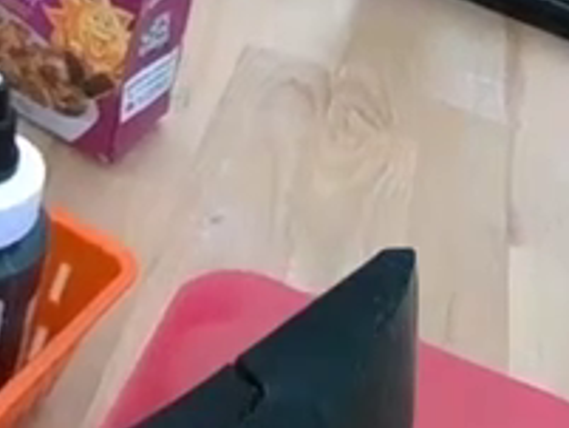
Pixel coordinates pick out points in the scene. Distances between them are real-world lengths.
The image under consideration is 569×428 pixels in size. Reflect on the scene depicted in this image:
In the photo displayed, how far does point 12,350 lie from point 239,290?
58 millimetres

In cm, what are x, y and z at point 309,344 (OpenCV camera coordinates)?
(0.3, 1.1, 8.0)

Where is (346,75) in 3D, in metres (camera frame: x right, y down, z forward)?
(0.032, -0.071, 0.464)

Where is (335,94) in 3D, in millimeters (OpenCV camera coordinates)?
(26, -59, 450)

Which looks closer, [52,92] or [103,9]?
[103,9]

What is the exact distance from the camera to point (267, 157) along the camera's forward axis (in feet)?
1.327

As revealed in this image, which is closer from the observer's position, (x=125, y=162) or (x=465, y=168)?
(x=125, y=162)

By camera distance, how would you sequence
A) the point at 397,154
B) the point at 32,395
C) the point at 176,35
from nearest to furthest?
the point at 32,395 < the point at 176,35 < the point at 397,154

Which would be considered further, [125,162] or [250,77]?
[250,77]

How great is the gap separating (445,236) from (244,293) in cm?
16.0

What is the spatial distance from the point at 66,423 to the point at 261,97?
0.186 m

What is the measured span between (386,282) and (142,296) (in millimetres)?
248

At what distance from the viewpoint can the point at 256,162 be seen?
40.0 cm

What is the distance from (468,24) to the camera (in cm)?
54.1

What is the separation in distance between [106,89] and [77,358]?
0.095 m

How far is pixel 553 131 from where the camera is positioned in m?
0.484

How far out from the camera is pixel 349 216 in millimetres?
392

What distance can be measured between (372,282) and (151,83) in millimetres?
280

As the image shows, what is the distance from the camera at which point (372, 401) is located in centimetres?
8.1

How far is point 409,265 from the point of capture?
101 millimetres

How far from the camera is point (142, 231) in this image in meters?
0.356

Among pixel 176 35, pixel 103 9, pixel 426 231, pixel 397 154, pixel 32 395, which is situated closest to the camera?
pixel 32 395

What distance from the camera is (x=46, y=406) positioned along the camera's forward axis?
0.298 metres
